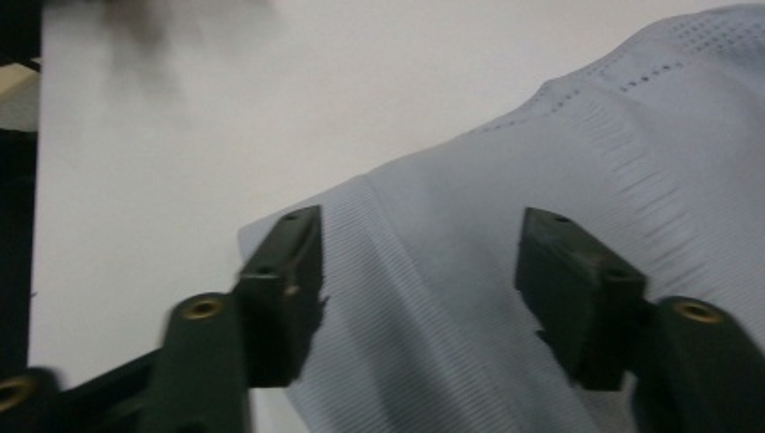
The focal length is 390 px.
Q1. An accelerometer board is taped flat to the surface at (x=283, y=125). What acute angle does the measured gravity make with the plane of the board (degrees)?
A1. ~90 deg

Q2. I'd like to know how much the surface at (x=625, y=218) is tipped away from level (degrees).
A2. ~12 deg

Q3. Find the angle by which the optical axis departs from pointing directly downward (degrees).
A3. ~32 deg

